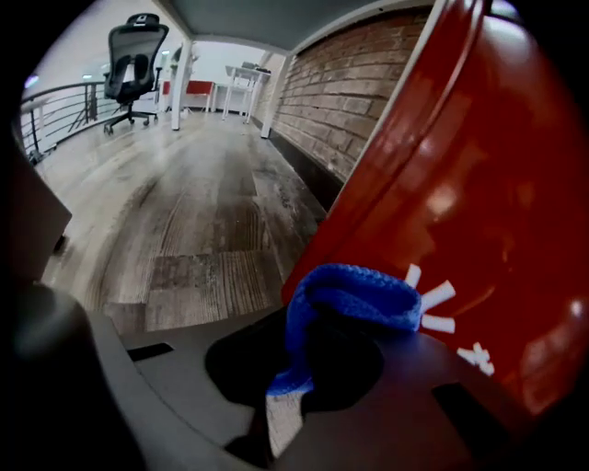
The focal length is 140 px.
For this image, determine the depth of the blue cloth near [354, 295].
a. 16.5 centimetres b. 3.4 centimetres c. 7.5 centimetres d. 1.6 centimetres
c
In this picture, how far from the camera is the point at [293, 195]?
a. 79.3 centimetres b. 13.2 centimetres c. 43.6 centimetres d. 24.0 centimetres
c
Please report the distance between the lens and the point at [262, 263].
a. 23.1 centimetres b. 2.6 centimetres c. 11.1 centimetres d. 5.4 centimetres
a
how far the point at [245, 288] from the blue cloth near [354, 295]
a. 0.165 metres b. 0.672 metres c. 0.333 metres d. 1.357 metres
a
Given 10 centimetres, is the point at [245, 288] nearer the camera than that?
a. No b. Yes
a
